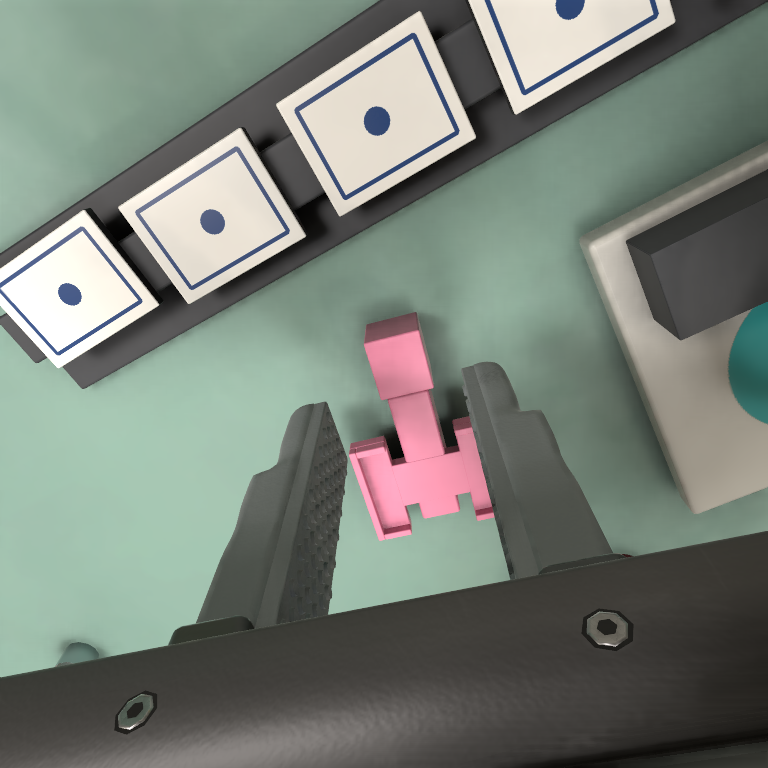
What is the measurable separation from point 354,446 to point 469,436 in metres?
0.039

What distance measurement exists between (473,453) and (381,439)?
32mm

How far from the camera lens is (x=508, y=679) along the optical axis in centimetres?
5.3

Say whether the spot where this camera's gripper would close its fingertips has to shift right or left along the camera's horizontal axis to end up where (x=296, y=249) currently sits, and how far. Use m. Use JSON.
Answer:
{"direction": "left", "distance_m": 0.032}

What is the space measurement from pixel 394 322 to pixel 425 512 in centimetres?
7.1

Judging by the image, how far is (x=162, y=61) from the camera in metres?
0.158

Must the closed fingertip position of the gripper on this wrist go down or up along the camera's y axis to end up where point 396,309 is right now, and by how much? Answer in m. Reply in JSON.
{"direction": "up", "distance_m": 0.034}

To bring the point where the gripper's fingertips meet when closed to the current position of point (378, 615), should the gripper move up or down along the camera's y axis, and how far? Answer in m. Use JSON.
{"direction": "down", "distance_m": 0.018}

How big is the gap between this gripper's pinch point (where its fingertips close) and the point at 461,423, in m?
0.042

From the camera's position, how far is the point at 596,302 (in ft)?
0.616

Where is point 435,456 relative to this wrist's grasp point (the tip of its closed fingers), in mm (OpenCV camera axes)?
(13, 16, 41)

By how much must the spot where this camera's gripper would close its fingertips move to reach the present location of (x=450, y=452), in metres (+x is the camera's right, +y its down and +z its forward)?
(0.018, 0.015, 0.041)

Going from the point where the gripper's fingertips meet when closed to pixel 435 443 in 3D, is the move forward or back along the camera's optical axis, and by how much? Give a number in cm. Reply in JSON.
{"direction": "forward", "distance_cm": 3.9}

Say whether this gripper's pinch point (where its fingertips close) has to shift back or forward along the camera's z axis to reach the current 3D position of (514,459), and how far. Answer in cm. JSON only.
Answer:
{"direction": "back", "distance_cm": 4.9}

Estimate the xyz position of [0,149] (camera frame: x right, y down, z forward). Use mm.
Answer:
(-115, -71, 169)

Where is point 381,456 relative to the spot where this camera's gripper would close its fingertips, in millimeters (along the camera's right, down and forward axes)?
(-6, 16, 41)

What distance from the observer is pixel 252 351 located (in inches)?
7.75

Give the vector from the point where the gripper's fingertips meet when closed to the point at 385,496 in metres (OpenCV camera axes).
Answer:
(-0.004, 0.032, 0.049)

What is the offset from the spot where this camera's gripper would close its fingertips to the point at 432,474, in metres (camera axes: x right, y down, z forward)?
(0.012, 0.023, 0.044)

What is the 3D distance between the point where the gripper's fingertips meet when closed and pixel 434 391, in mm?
53
